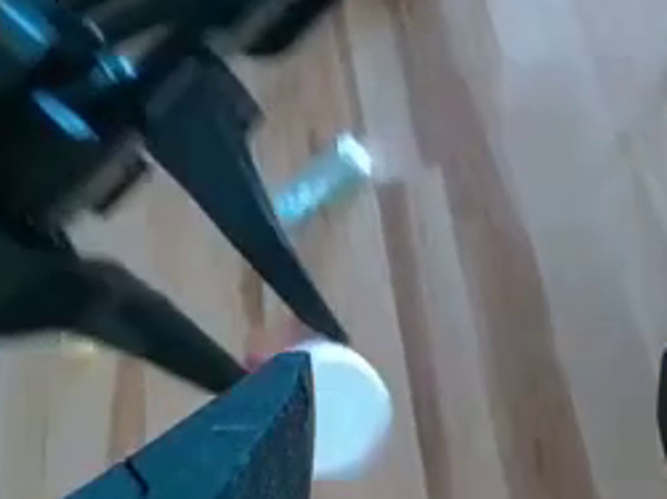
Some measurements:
| point x=83, y=412 depth | 59.1 cm |
| point x=144, y=277 depth value | 61.2 cm |
| direct distance point x=144, y=277–point x=538, y=378 | 29.1 cm |
